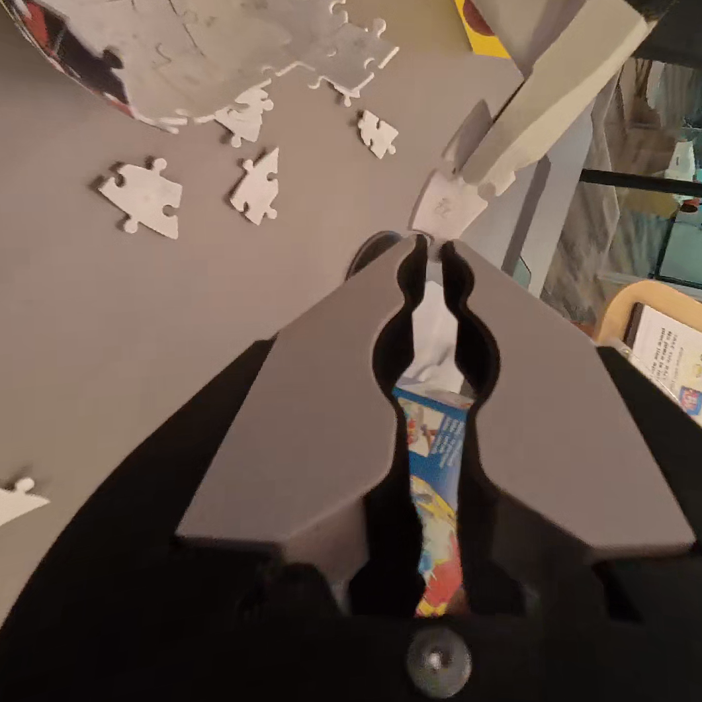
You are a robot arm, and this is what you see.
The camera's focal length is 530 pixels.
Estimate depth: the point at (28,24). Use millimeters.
145 mm.
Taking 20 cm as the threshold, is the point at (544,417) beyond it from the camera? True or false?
False.
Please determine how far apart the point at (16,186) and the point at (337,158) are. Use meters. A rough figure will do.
0.18 m.
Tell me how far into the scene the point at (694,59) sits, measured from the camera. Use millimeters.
928 mm.
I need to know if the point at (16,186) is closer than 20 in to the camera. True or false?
True.
